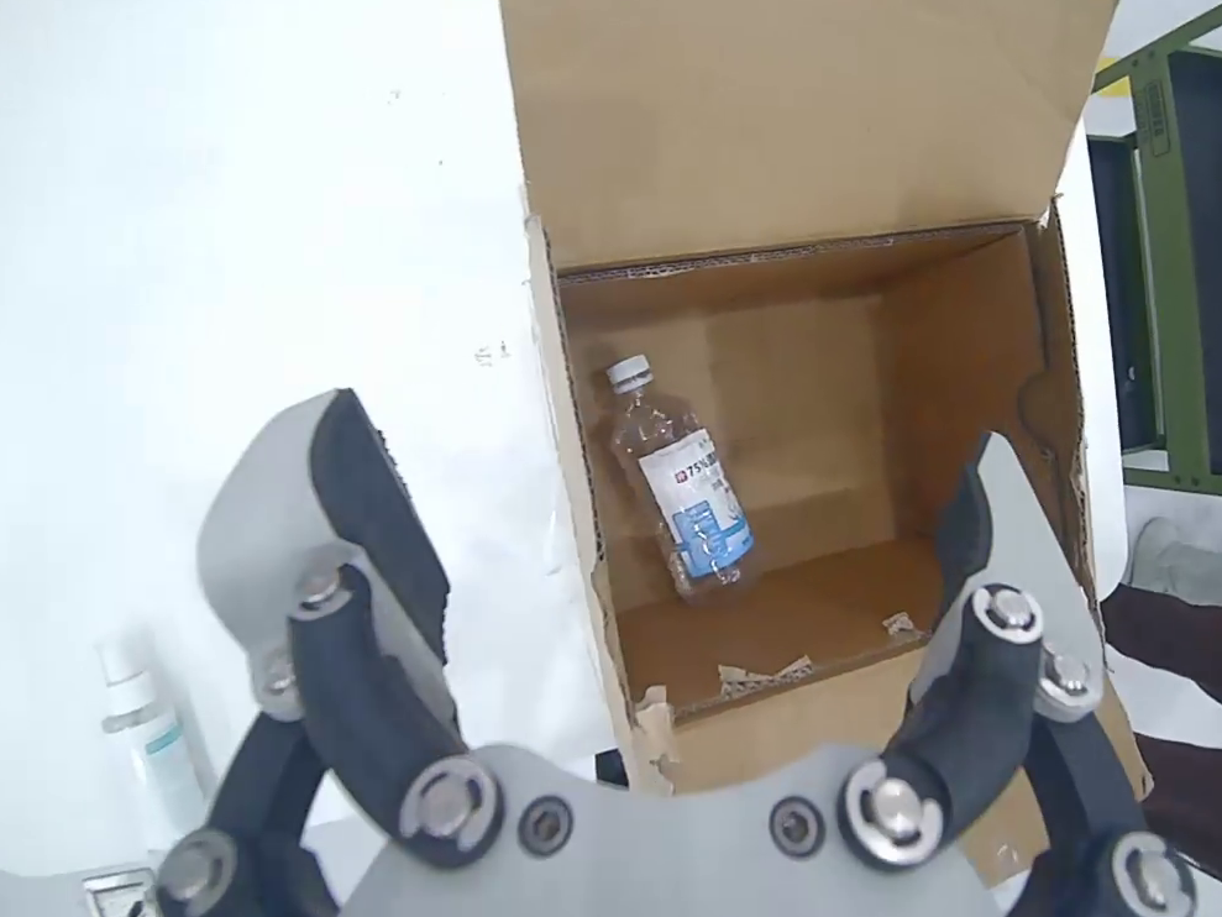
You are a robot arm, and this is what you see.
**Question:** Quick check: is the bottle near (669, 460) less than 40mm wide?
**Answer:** No

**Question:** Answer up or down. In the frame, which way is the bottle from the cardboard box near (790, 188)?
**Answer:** Down

